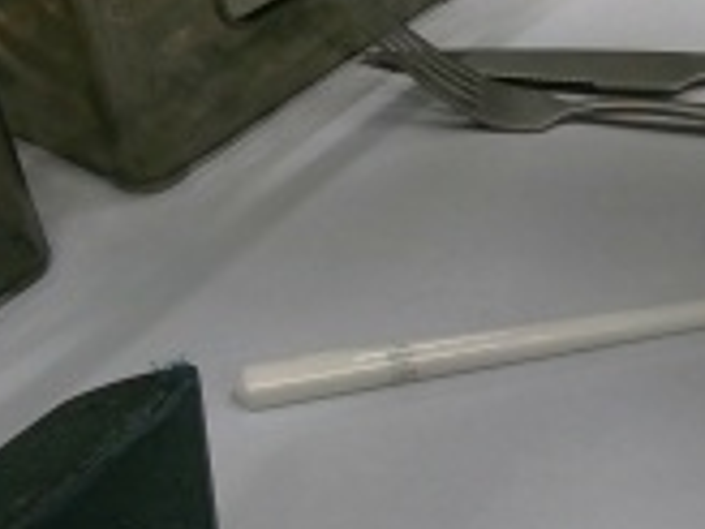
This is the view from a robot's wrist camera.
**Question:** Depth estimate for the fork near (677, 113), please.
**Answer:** 26.6 centimeters

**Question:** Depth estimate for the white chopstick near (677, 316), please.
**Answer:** 20.4 centimeters

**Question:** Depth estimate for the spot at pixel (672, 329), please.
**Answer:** 20.4 centimeters

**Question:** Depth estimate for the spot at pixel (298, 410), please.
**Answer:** 19.7 centimeters

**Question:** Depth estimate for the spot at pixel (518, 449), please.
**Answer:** 18.4 centimeters

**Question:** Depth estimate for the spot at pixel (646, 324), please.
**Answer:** 20.3 centimeters

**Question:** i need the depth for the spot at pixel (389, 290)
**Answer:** 22.1 centimeters

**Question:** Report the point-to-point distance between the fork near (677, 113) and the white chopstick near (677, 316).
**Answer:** 8.6 centimeters

